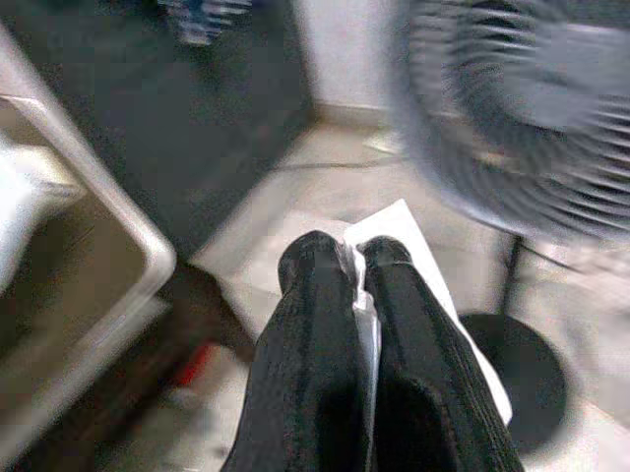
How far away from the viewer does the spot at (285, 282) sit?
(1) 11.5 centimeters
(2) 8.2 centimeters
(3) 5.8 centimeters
2
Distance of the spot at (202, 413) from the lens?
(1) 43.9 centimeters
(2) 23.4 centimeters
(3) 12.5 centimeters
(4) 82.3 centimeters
4
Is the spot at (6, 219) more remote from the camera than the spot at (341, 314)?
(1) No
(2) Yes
2
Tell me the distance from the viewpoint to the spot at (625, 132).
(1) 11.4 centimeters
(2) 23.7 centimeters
2
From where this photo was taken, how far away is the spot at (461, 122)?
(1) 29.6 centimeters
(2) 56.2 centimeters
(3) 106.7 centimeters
1
